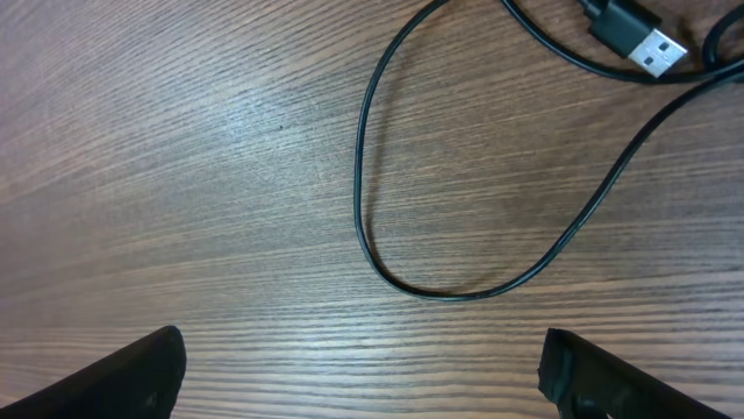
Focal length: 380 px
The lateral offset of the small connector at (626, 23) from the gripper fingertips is 0.086 meters to the right.
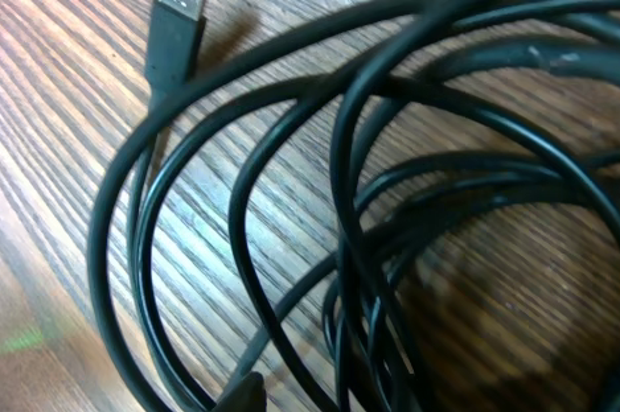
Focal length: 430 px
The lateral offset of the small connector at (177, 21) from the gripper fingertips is 0.044 meters to the left.
